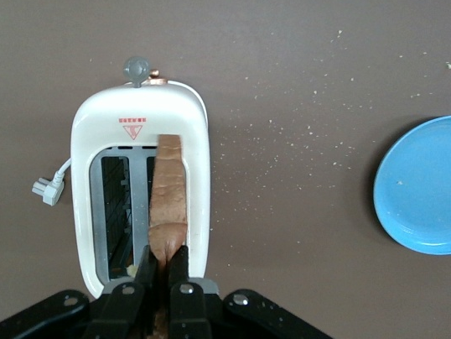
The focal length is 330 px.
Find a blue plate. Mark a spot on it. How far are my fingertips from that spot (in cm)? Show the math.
Where the fingertips would meet: pixel (165, 264), depth ≈ 16.4 cm
Blue plate: pixel (412, 183), depth ≈ 45.1 cm
Ahead = object depth − fingertip depth = 45.1 − 16.4 = 28.7 cm
Right of the fingertips ≈ 32.9 cm
Down from the fingertips ≈ -0.3 cm
Straight-line distance = √(ahead² + right² + down²) = √(28.7² + 32.9² + (-0.3)²) = 43.7 cm
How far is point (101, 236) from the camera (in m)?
0.311
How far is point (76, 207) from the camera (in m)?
0.306
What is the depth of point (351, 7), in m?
0.413
